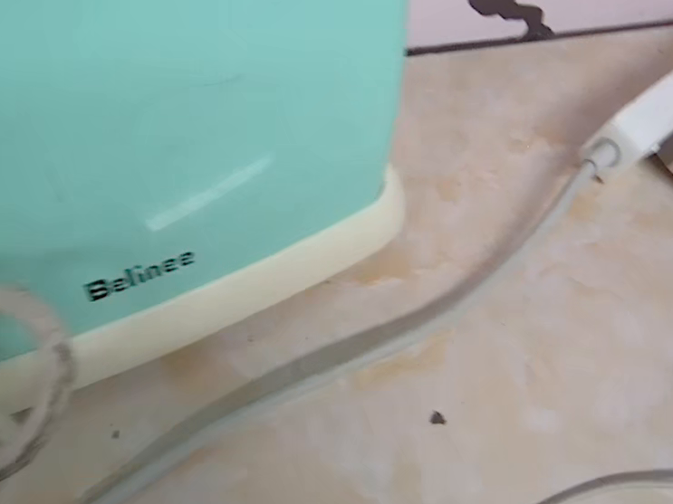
Does the camera see the spot at pixel column 127, row 473 at a greater distance than the mint toaster at pixel column 2, row 68? Yes or no? yes
Does the camera see the spot at pixel column 363, row 385 at a greater distance than the spot at pixel column 100, row 148? Yes or no? yes
Does the camera see the spot at pixel column 381, row 164 at a greater distance than the spot at pixel column 79, row 151? Yes or no? yes
the camera and the spot at pixel column 232, row 80 less than 8 centimeters apart? Yes or no? no
Find the depth of the spot at pixel column 294, row 126. In centimetres, please. 22.9 centimeters
Please give distance of the mint toaster at pixel column 2, row 68 from the spot at pixel column 100, row 148. In centimetres, please. 3.7 centimeters
